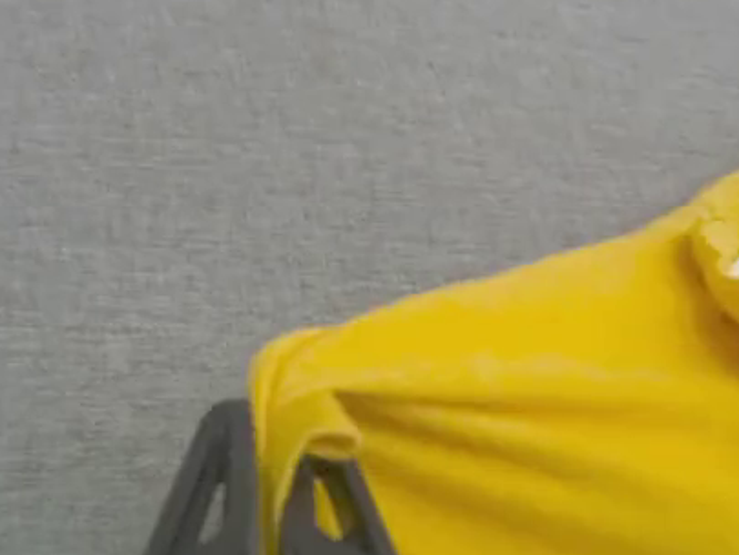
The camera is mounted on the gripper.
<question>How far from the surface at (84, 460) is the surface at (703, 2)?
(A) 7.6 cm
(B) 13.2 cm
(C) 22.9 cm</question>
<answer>(C) 22.9 cm</answer>
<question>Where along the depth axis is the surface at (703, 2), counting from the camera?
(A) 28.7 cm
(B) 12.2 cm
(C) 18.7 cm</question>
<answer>(A) 28.7 cm</answer>
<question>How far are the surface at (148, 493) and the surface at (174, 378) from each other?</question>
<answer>2.3 cm</answer>
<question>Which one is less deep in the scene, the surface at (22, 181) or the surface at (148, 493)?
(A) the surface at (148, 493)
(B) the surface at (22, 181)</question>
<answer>(A) the surface at (148, 493)</answer>
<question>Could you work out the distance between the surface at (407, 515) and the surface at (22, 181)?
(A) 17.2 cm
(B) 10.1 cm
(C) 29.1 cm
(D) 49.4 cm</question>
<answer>(B) 10.1 cm</answer>
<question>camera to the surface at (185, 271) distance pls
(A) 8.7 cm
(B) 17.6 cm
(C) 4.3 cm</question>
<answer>(B) 17.6 cm</answer>
